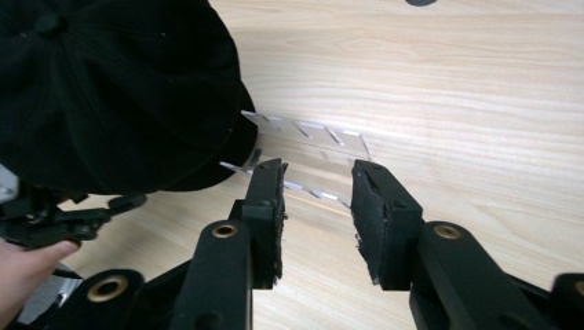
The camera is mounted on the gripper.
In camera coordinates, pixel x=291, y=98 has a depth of 405 mm.
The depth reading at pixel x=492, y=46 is 324 mm.
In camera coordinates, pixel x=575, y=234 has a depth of 254 mm.
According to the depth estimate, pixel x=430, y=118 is 327 mm from the camera.
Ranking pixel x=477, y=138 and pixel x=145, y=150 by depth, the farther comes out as pixel x=477, y=138.
